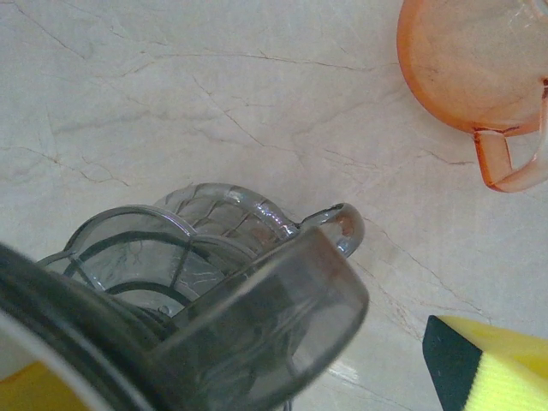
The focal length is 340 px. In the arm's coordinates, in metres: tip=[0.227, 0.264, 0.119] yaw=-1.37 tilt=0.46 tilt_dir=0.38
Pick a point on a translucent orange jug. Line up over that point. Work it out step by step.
Translucent orange jug: at (473, 56)
Spot straight below the gripper: (290, 264)
Gap right in the image ≈ 0.102 m
Gap up in the image ≈ 0.116 m
Image right, in the arm's axes = (cos(yaw), sin(yaw)) = (cos(-1.37), sin(-1.37)) = (0.199, -0.980)
Image up, in the arm's axes = (-sin(yaw), cos(yaw)) = (0.980, 0.199)
Move = gap right * image right + gap up * image up = 0.102 * (0.199, -0.980) + 0.116 * (0.980, 0.199) = (0.134, -0.077) m
Target = tip + move = (0.227, 0.264) + (0.134, -0.077) = (0.361, 0.187) m
Distance to move = sqrt(0.134^2 + (-0.077)^2) = 0.155 m
Lined up before moving (within 0.02 m)? 0.155 >= 0.02, so no
